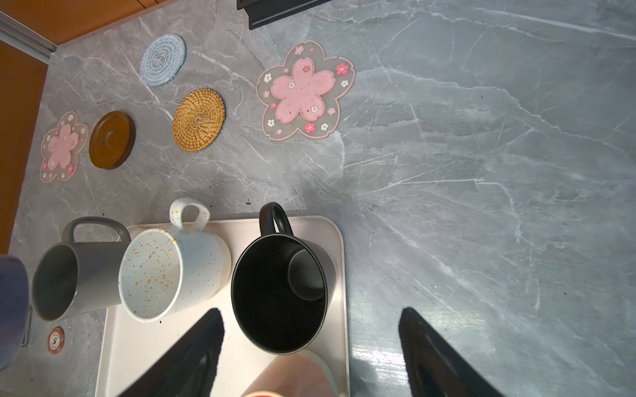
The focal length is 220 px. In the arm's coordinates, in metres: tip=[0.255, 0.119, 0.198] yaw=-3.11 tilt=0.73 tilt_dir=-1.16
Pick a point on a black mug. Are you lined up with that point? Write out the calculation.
Black mug: at (283, 277)
Going straight down, the gripper lands at: (356, 268)
Gap right in the picture ≈ -0.085 m
Gap up in the picture ≈ -0.010 m
Picture right, in the arm's axes = (cos(yaw), sin(yaw)) = (cos(-3.11), sin(-3.11)) = (-1.000, -0.032)
Picture up, in the arm's axes = (-sin(yaw), cos(yaw)) = (0.032, -1.000)
Move = gap right × picture right + gap up × picture up = -0.085 × (-1.000, -0.032) + (-0.010) × (0.032, -1.000) = (0.085, 0.013) m
New position = tip + move = (0.255, 0.119) + (0.085, 0.013) = (0.340, 0.132) m
Distance to move = √(0.085² + 0.013²) = 0.086 m
Lined up (within 0.02 m)? 0.086 ≥ 0.02, so no
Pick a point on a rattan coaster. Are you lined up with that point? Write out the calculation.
Rattan coaster: at (199, 116)
Going straight down, the gripper lands at: (356, 268)
Gap right in the picture ≈ -0.250 m
Gap up in the picture ≈ 0.225 m
Picture right, in the arm's axes = (cos(yaw), sin(yaw)) = (cos(-3.11), sin(-3.11)) = (-1.000, -0.032)
Picture up, in the arm's axes = (-sin(yaw), cos(yaw)) = (0.032, -1.000)
Move = gap right × picture right + gap up × picture up = -0.250 × (-1.000, -0.032) + 0.225 × (0.032, -1.000) = (0.257, -0.217) m
New position = tip + move = (0.255, 0.119) + (0.257, -0.217) = (0.512, -0.098) m
Distance to move = √(0.257² + (-0.217)²) = 0.336 m
Lined up (within 0.02 m)? 0.336 ≥ 0.02, so no
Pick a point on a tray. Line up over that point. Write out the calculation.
Tray: at (135, 342)
Going straight down, the gripper lands at: (356, 268)
Gap right in the picture ≈ -0.335 m
Gap up in the picture ≈ -0.110 m
Picture right, in the arm's axes = (cos(yaw), sin(yaw)) = (cos(-3.11), sin(-3.11)) = (-1.000, -0.032)
Picture up, in the arm's axes = (-sin(yaw), cos(yaw)) = (0.032, -1.000)
Move = gap right × picture right + gap up × picture up = -0.335 × (-1.000, -0.032) + (-0.110) × (0.032, -1.000) = (0.331, 0.121) m
New position = tip + move = (0.255, 0.119) + (0.331, 0.121) = (0.586, 0.240) m
Distance to move = √(0.331² + 0.121²) = 0.352 m
Lined up to begin with (within 0.02 m)? 0.352 ≥ 0.02, so no
